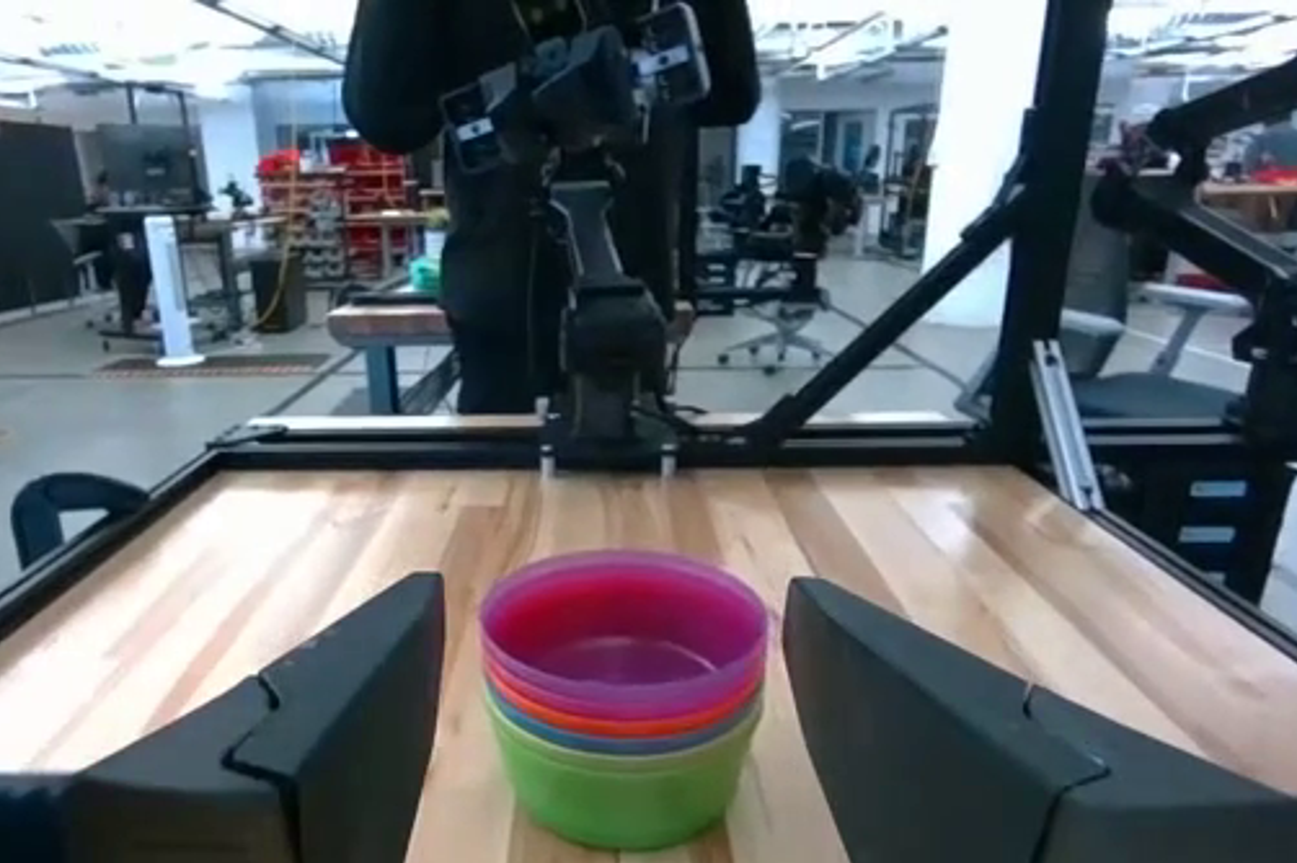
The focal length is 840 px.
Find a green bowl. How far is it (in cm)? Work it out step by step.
Position in the image: (618, 802)
Opposite edges: (506, 773), (733, 784)
Apparent size = sqrt((733 - 506)^2 + (784 - 773)^2) = 227 px
Real size ≈ 9.1 cm
Depth = focal length * real size / apparent size = 840 * 9.1 / 227 = 33.7 cm
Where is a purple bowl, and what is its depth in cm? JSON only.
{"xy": [626, 631], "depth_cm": 39.8}
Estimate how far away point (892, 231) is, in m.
5.028
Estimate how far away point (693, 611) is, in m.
0.386
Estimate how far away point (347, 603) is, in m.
0.533
